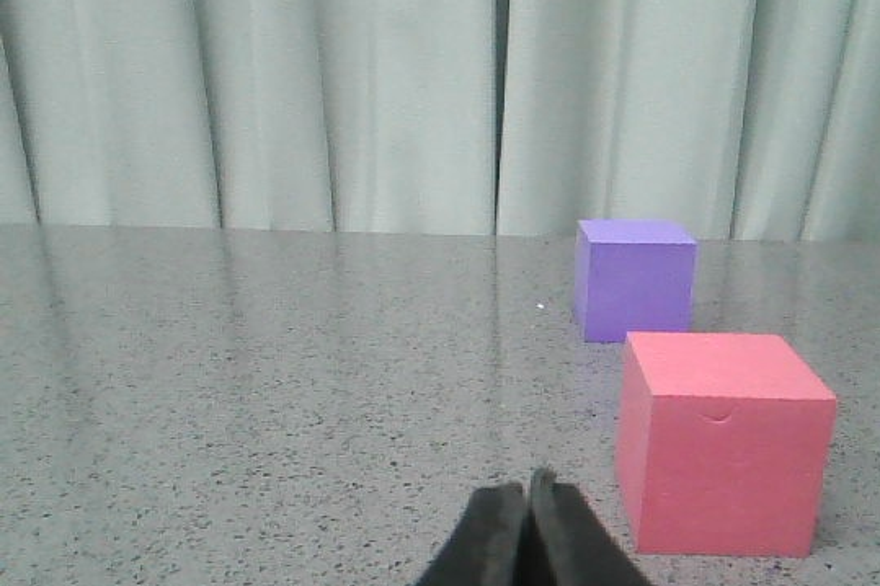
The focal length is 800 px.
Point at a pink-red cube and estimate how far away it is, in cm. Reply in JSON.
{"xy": [727, 417], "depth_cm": 25.4}
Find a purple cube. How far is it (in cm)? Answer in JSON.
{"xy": [637, 265], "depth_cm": 44.8}
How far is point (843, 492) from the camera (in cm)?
31.4
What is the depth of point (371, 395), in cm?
38.7
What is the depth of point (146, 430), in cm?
34.9
